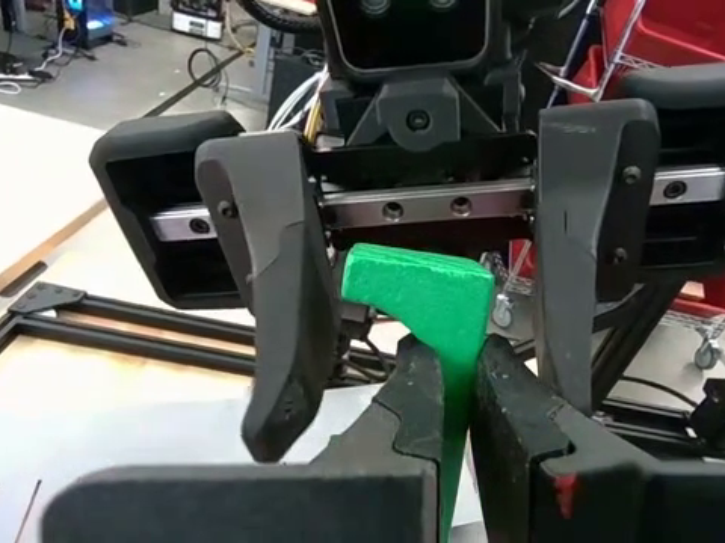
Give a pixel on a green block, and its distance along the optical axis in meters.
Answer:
(420, 302), 0.102 meters

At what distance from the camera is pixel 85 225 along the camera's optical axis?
2.664 ft

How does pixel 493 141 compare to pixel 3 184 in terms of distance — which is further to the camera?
pixel 3 184

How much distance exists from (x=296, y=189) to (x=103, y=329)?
59.7cm

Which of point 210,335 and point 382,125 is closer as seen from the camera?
point 382,125

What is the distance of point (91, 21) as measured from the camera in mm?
4151

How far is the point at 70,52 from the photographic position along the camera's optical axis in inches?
155.60

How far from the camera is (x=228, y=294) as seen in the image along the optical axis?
0.175 meters

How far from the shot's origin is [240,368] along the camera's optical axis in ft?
2.088

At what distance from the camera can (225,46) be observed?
4.920 m

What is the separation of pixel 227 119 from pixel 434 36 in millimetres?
67

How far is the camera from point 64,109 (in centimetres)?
323.5

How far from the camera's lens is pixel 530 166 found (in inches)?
5.68

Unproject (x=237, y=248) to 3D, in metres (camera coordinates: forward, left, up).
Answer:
(0.150, 0.037, 0.007)

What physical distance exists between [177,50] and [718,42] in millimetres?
4593

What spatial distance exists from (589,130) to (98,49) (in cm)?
515.7

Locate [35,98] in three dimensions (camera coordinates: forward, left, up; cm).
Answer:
(325.8, 203.8, 108.4)

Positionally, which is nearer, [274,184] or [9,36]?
[274,184]
